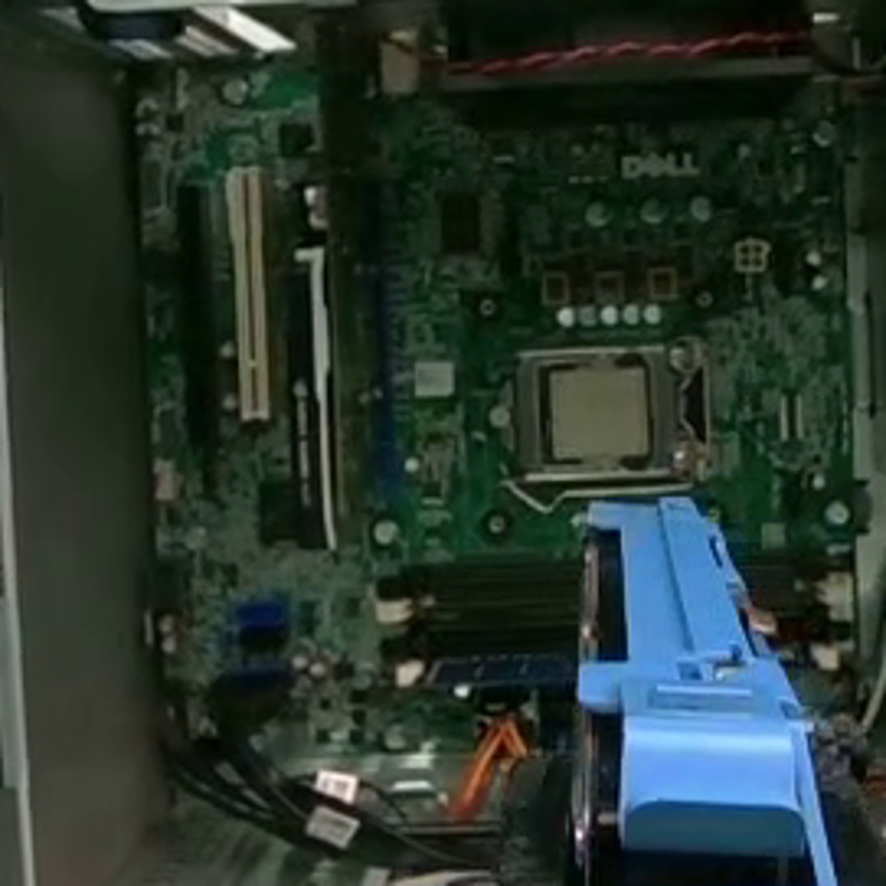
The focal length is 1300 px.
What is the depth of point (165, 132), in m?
0.446
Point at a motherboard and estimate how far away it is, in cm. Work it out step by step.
Pixel: (449, 322)
Edges: (154, 410), (850, 391)
Size in pixels = √((850 - 154)² + (410 - 391)²) = 696 px
Actual size ≈ 24.1 cm
Depth = focal length × actual size / size in pixels = 1300 × 24.1 / 696 = 45.0 cm
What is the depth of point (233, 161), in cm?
44.5
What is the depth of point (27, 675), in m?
0.309
